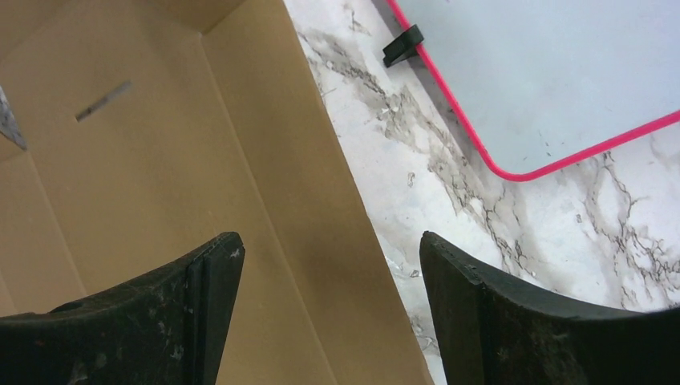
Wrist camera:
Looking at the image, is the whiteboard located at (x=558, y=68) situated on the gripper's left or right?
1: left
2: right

2

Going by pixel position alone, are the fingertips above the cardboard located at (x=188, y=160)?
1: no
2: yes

1

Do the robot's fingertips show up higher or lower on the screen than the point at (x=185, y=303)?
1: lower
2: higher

2

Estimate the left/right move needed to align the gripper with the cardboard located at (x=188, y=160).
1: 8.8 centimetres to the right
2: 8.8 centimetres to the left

2

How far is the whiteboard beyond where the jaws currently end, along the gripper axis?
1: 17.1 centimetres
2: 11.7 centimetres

2

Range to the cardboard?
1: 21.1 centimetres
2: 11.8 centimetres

1

